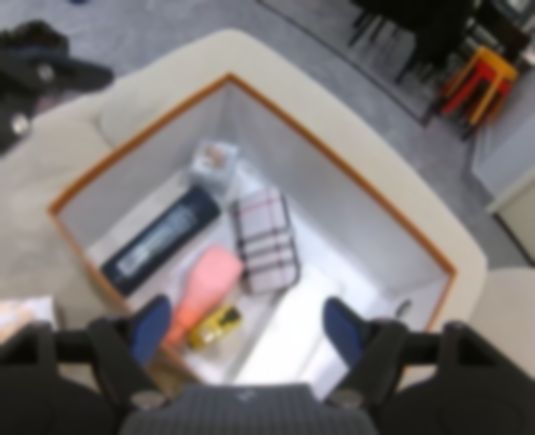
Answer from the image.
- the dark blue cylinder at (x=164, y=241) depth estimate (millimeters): 305
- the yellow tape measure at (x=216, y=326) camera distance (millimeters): 268
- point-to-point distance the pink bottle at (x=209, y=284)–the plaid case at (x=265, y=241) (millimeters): 70
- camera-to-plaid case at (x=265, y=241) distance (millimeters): 325
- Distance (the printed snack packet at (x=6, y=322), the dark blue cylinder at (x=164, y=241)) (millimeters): 174
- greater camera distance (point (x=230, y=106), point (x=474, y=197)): point (x=474, y=197)
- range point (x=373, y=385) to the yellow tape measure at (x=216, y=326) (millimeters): 224
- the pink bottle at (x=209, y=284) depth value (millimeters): 290
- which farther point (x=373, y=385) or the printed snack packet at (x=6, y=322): printed snack packet at (x=6, y=322)
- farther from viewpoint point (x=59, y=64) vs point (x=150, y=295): point (x=150, y=295)
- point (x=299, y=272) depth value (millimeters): 314
